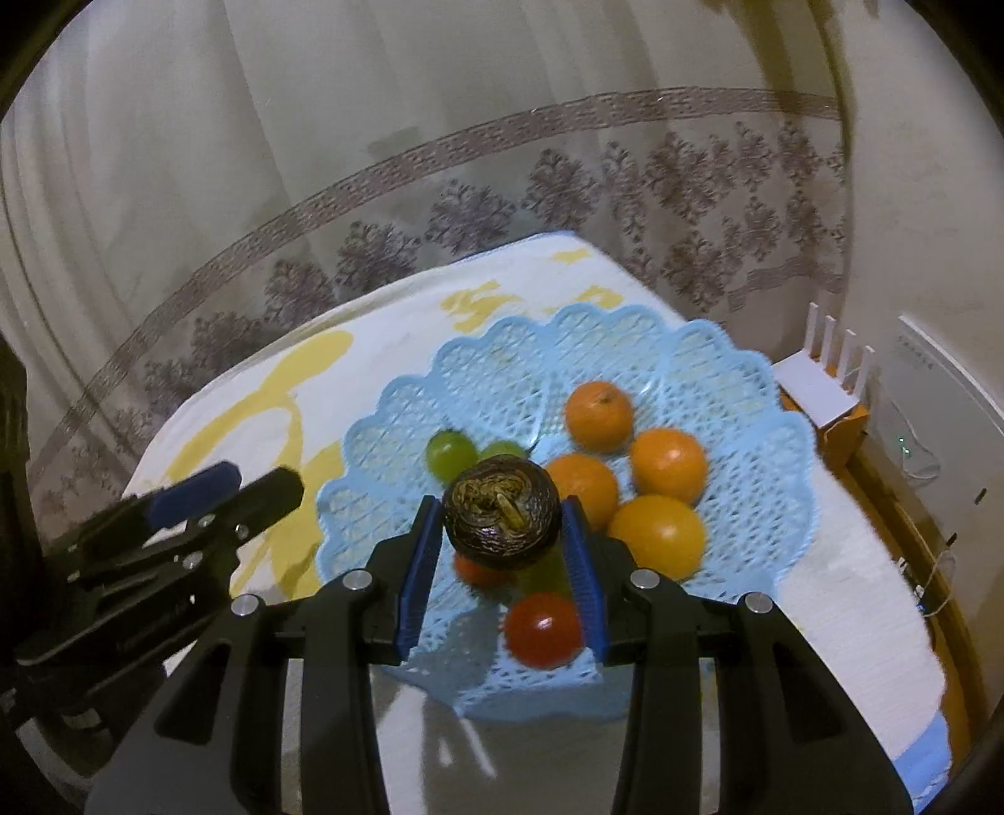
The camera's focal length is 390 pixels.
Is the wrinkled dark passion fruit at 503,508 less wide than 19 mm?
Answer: nope
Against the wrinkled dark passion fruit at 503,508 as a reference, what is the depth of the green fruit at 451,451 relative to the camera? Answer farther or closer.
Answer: farther
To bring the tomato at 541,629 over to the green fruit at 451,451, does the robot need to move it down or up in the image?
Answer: up
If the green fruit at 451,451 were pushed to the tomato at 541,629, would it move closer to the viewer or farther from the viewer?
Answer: closer
